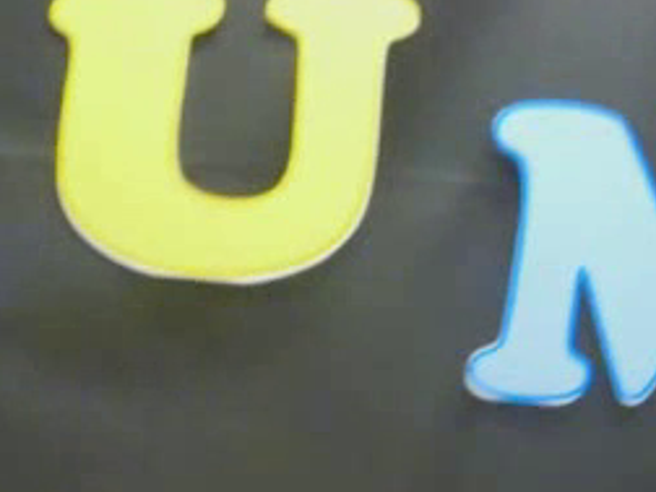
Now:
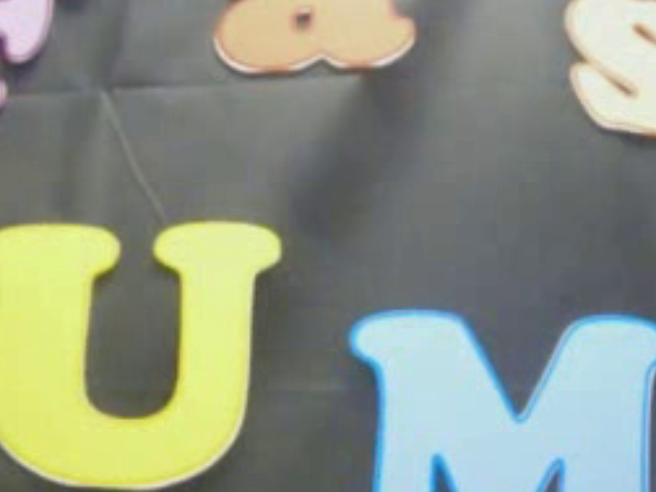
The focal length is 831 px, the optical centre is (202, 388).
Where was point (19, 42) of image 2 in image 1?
out of view
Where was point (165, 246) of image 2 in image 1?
[279, 6]
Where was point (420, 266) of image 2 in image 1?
[574, 60]
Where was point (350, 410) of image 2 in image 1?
[487, 207]
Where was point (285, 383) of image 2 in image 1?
[415, 171]
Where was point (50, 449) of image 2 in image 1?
[134, 231]
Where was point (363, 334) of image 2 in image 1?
[508, 123]
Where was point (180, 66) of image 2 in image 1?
out of view
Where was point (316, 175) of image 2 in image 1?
out of view
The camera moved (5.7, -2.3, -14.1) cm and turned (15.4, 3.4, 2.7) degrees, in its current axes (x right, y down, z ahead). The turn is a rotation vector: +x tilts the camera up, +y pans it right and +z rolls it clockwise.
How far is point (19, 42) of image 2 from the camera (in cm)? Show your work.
Match in image 1: out of view, so can't triangulate
Estimated depth ≈ 99.9 cm
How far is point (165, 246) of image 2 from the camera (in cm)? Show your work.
Match in image 1: (279, 6)
Lens distortion: too large to triangulate
Estimated depth ≈ 94.9 cm
